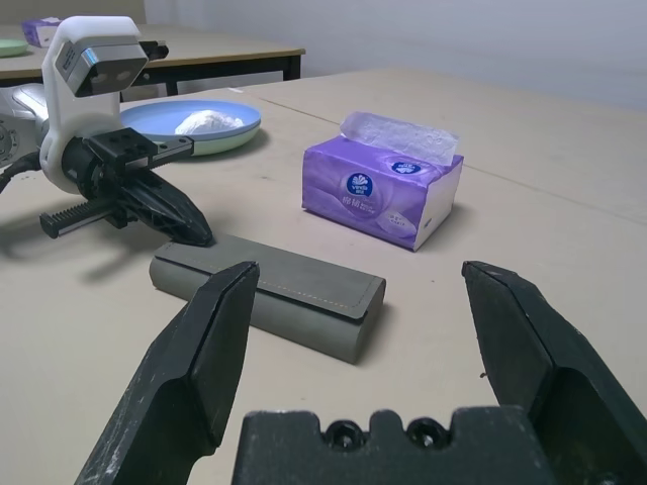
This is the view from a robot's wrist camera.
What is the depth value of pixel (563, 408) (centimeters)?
Its depth is about 8 centimeters.

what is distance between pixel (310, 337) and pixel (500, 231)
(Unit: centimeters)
That's roughly 23 centimeters.

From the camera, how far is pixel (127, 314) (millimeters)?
Maybe 256 millimeters.

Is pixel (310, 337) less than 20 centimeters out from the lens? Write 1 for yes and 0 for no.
0

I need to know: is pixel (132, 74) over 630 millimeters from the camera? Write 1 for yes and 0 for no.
0

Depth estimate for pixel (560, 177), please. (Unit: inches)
Close to 20 inches.

